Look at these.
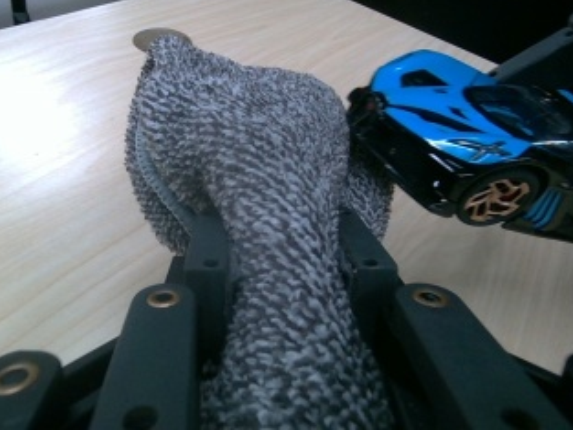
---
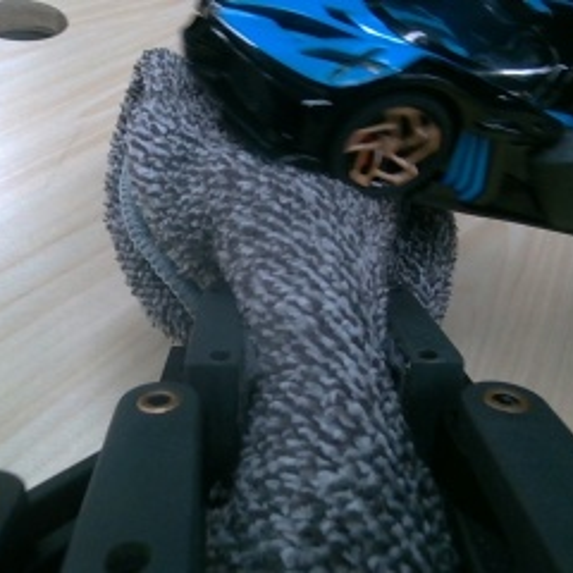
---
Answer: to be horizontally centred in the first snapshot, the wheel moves left.
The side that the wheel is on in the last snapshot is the right.
